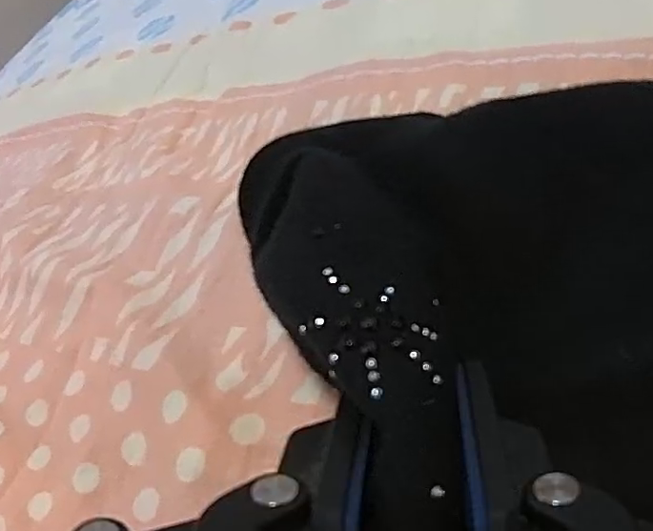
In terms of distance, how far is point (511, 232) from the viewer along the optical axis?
0.108m

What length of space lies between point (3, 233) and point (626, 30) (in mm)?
287

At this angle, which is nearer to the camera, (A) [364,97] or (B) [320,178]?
(B) [320,178]

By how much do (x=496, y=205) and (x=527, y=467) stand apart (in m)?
0.052

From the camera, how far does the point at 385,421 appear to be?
0.097m

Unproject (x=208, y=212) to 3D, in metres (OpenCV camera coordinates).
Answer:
(-0.043, -0.019, 0.207)

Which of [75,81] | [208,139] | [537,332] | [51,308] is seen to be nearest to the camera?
[537,332]

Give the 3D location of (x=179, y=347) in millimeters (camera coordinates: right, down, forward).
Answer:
(-44, 24, 170)

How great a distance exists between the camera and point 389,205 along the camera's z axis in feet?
0.391

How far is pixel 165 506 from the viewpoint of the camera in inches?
5.40

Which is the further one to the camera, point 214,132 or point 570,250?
point 214,132

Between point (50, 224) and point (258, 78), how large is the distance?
115 millimetres

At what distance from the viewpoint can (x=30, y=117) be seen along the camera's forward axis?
1.130 ft

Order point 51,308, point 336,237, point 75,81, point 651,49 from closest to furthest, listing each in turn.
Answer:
point 336,237 → point 651,49 → point 51,308 → point 75,81

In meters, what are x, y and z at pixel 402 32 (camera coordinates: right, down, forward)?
(0.031, -0.099, 0.236)

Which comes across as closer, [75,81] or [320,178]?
[320,178]

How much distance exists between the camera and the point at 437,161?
119 millimetres

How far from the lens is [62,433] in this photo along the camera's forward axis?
0.535 feet

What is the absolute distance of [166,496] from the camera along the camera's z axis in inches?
5.47

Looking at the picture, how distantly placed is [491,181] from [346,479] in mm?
64

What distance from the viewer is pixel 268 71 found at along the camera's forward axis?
25.8 centimetres

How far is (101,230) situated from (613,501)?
0.208 m

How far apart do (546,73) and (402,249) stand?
11.4 cm
